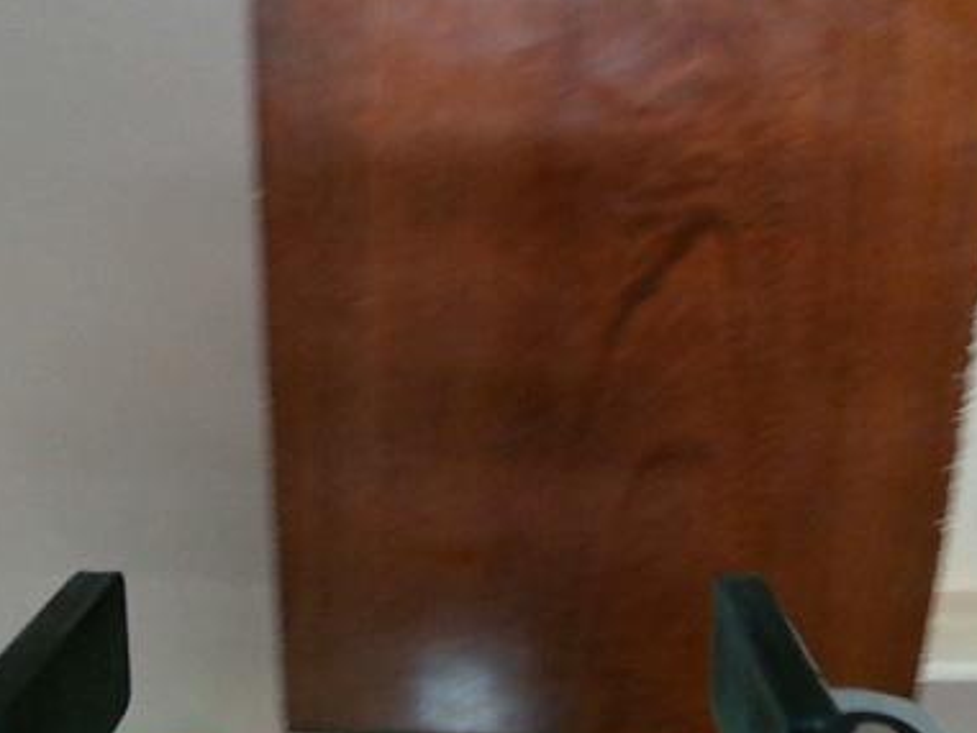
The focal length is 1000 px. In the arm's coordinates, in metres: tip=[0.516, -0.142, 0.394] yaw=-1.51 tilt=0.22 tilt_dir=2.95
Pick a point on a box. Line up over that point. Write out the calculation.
Box: at (629, 275)
Where the gripper would land: (484, 246)
Error right in the image: about 0.050 m
Error up in the image: about -0.011 m
Image right, in the arm's axes = (cos(yaw), sin(yaw)) = (cos(-1.51), sin(-1.51)) = (0.061, -0.998)
Image up, in the arm's axes = (-sin(yaw), cos(yaw)) = (0.998, 0.061)
Move = error right * image right + error up * image up = 0.050 * (0.061, -0.998) + (-0.011) * (0.998, 0.061) = (-0.008, -0.051) m
Goal = tip + move = (0.516, -0.142) + (-0.008, -0.051) = (0.508, -0.193) m
Distance to move = sqrt((-0.008)^2 + (-0.051)^2) = 0.052 m
Lined up before moving (within 0.02 m)? 0.052 >= 0.02, so no
